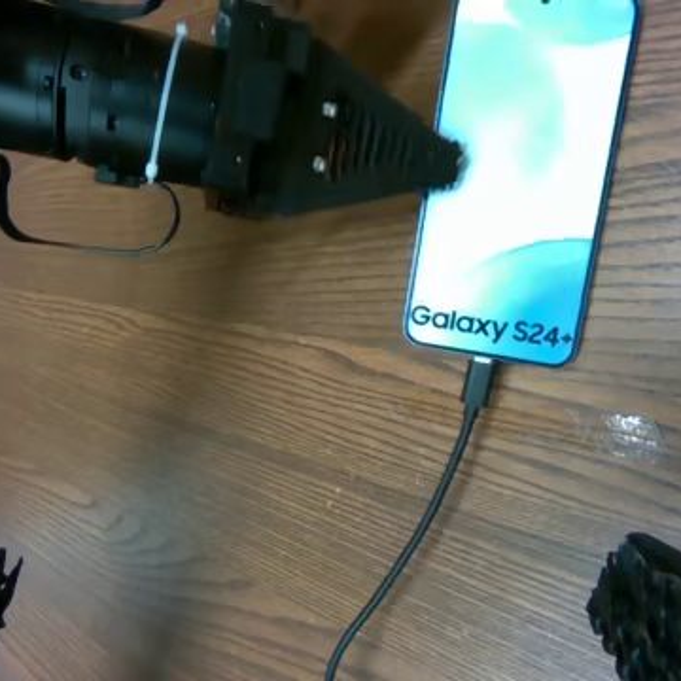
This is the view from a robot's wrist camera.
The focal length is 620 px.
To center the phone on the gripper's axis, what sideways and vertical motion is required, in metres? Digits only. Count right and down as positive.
[0.098, -0.074]

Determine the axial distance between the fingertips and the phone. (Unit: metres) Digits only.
0.227

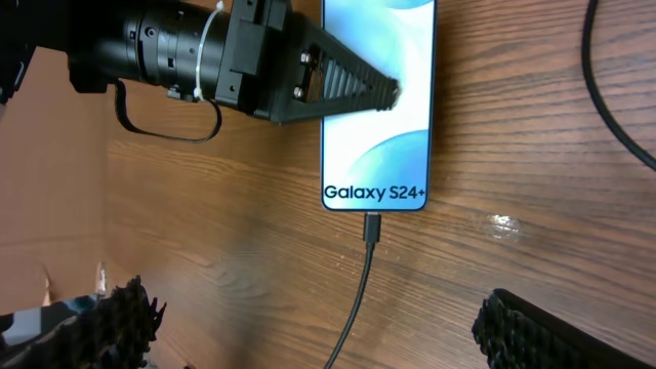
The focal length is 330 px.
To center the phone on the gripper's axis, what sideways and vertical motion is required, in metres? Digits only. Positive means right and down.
[0.032, -0.003]

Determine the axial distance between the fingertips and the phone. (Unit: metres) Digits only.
0.144

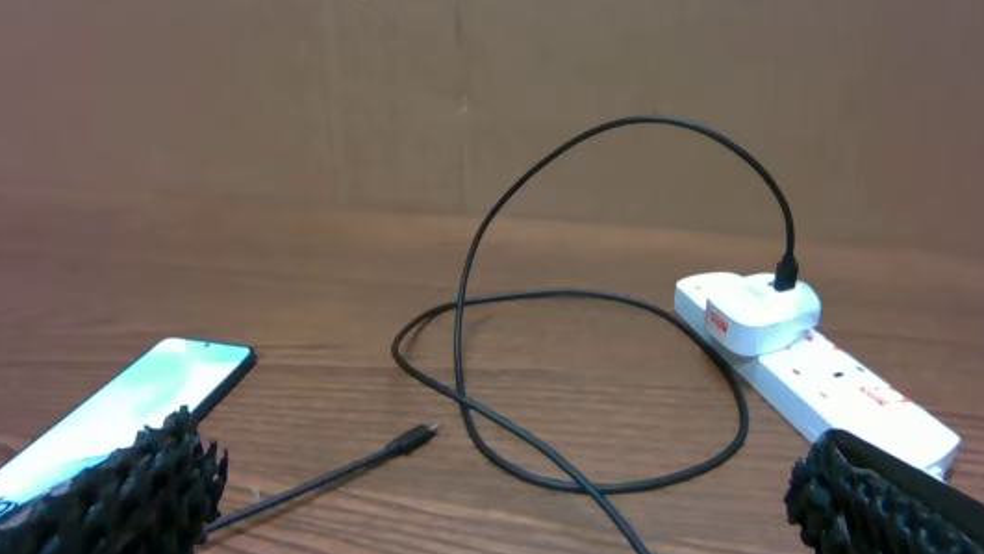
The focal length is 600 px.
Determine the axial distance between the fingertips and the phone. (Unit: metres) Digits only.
0.247

